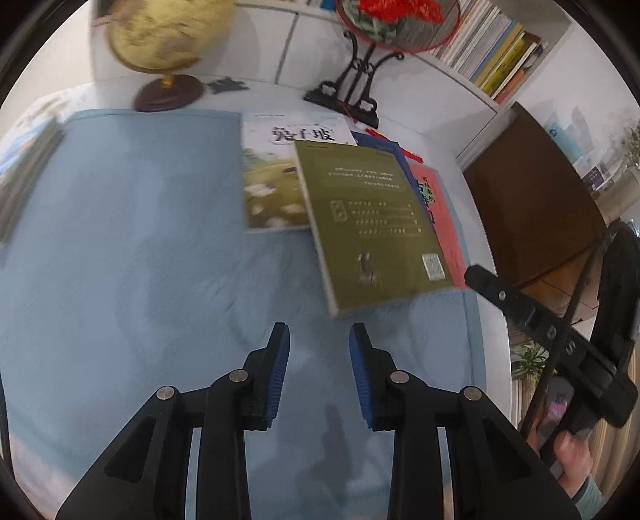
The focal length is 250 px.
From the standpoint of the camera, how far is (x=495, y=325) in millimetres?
304

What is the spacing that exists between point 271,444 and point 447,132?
0.663 meters

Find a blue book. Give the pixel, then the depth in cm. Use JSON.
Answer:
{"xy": [390, 150], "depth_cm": 35.3}

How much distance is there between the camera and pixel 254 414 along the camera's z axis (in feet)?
0.210

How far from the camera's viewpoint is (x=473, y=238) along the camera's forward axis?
0.373m

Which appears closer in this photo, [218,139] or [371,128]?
[218,139]

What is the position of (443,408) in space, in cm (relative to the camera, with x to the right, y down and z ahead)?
(4.0, 4.5, 6.2)

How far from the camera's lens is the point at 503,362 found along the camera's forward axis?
11.13 inches

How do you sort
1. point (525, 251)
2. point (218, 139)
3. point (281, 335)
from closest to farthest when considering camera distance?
point (281, 335) < point (218, 139) < point (525, 251)

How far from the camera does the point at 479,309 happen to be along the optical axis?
297 mm

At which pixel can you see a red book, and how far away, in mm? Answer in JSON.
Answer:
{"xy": [442, 216], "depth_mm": 336}

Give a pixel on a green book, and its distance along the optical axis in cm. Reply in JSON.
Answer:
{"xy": [372, 224], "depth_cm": 26.2}

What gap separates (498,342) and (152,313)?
44.2cm

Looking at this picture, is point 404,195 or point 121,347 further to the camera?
point 404,195

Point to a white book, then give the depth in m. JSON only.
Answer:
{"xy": [276, 176], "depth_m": 0.265}

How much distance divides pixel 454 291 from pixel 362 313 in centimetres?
14.7

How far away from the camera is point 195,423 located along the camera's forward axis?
2.42 inches

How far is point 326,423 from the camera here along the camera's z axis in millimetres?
179

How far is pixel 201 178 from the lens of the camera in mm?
239

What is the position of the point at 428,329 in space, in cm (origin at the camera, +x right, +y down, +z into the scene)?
(12.4, 6.8, 24.9)

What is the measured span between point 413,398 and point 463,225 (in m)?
0.401
